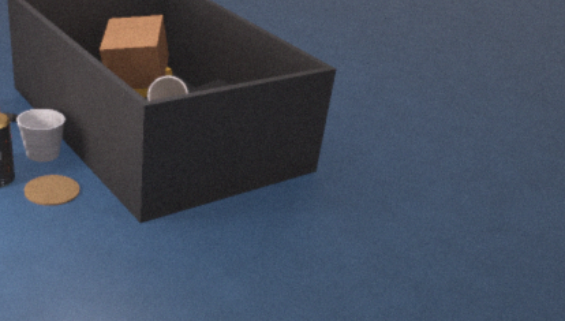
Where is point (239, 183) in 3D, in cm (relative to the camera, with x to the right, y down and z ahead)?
(-8.0, 4.3, 124.0)

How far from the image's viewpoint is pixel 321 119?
1302 millimetres

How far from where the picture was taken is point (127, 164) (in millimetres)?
1117

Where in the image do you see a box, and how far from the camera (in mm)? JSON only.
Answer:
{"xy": [135, 49], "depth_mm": 1382}

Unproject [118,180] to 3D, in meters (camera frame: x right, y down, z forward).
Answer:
(-0.289, 0.035, 1.164)

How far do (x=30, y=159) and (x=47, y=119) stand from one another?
0.085 m

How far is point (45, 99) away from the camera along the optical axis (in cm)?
136.4

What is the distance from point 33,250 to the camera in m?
1.024

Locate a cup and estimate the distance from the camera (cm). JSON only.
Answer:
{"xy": [41, 140], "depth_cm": 122.2}

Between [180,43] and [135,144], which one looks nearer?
[135,144]

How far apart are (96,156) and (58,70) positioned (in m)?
0.195

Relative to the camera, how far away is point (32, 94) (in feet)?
4.679

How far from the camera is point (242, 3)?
229.2 centimetres

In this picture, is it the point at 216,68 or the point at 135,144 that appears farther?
the point at 216,68

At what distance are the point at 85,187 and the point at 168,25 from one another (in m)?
0.614

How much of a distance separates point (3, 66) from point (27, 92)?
219mm

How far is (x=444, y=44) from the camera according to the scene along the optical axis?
218.2cm

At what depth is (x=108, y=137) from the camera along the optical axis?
115.4cm
